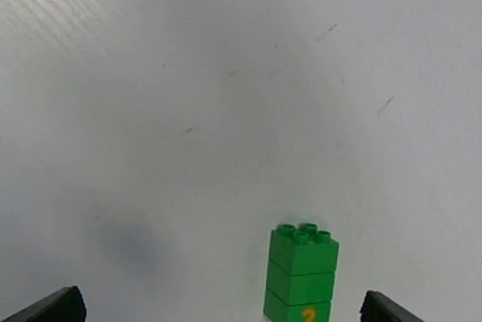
I need to know whether the green lego brick at (301, 317) is less than 10 cm from the hand's fingertips.
[A] No [B] Yes
[A]
